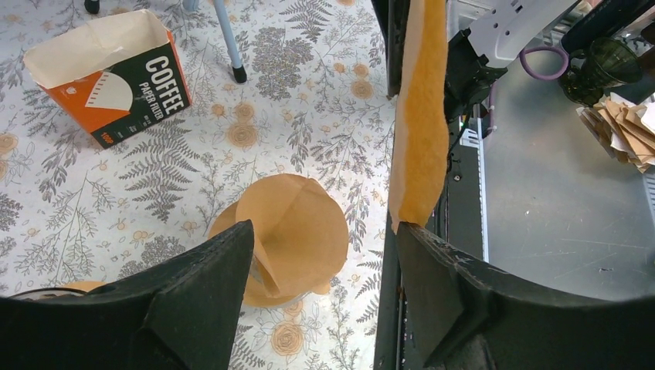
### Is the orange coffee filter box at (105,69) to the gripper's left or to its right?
The orange coffee filter box at (105,69)? left.

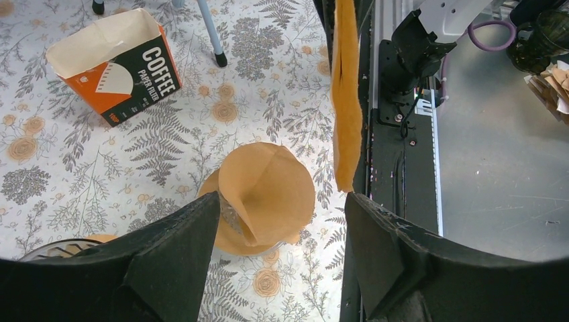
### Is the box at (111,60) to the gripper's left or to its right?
The box at (111,60)? left.

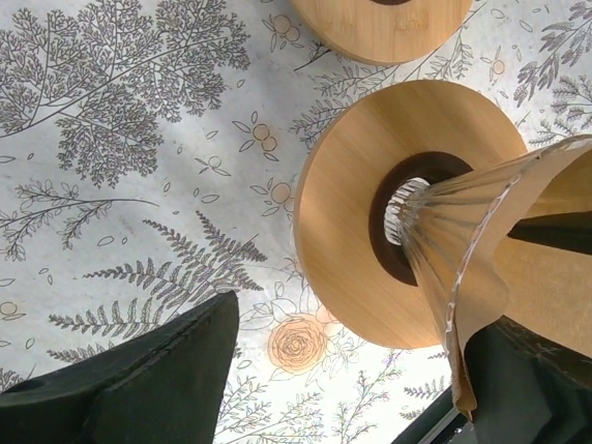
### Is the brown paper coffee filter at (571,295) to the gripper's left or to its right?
The brown paper coffee filter at (571,295)? right.

